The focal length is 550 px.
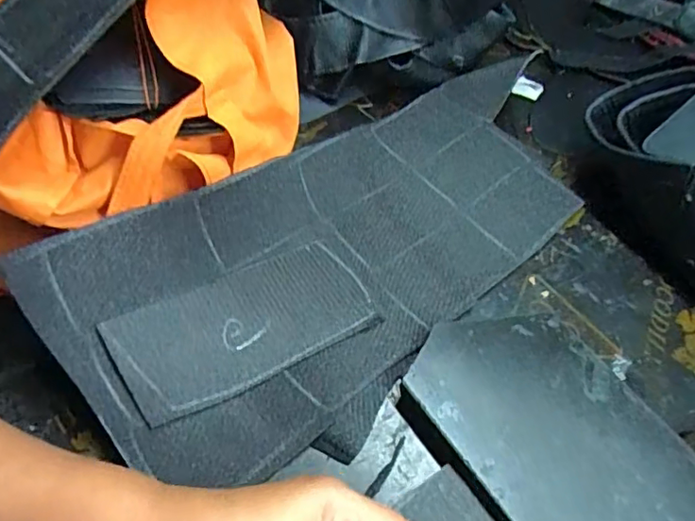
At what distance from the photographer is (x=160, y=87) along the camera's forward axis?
0.376 meters

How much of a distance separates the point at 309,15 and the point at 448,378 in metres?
0.356

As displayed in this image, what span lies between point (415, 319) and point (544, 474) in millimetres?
136

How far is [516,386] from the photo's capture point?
37.6 centimetres

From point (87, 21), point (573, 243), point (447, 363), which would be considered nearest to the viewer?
point (87, 21)

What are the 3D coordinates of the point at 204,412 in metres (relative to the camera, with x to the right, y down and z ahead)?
(-0.093, 0.099, 0.356)

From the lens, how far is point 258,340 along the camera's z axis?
1.269 feet

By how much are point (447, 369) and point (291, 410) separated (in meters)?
0.110

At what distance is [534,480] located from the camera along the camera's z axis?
1.111ft

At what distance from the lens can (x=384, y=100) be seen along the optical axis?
0.582 metres

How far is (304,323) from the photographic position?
15.80 inches

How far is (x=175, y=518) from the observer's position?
24.1 centimetres

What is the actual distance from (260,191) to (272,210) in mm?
20

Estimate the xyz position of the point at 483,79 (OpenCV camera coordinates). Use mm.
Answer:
(140, -186, 568)

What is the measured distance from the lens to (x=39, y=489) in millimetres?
248

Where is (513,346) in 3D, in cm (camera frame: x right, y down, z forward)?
(11.8, 6.2, 39.3)

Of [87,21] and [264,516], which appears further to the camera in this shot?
[87,21]

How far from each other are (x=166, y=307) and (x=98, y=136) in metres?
0.119

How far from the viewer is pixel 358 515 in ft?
0.826

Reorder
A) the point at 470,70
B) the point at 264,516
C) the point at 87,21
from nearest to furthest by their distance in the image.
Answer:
the point at 264,516, the point at 87,21, the point at 470,70

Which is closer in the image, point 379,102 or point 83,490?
point 83,490

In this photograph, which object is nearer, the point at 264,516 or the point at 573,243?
the point at 264,516

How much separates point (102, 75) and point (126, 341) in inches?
6.98
